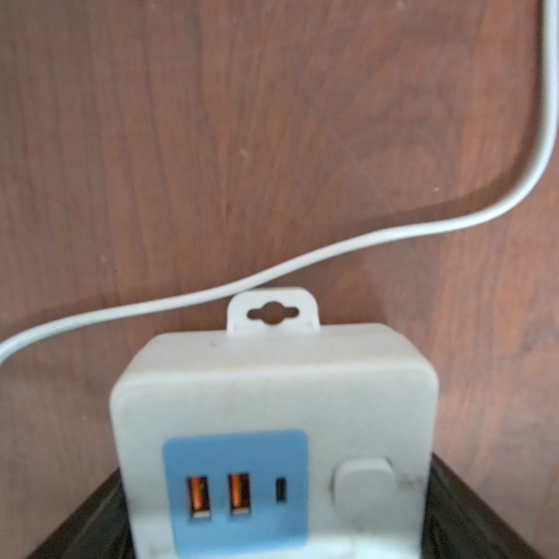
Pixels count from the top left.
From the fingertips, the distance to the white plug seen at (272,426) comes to 3.8 cm.
